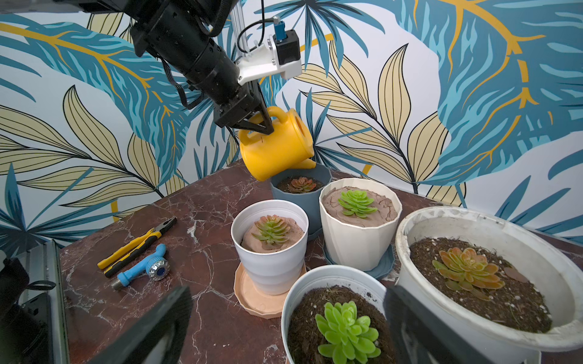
the yellow watering can distance (gripper tips) ... 29.5 centimeters
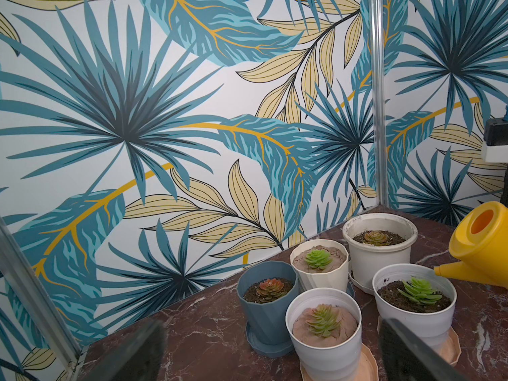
the spout distance (gripper tips) ... 41.9 centimeters
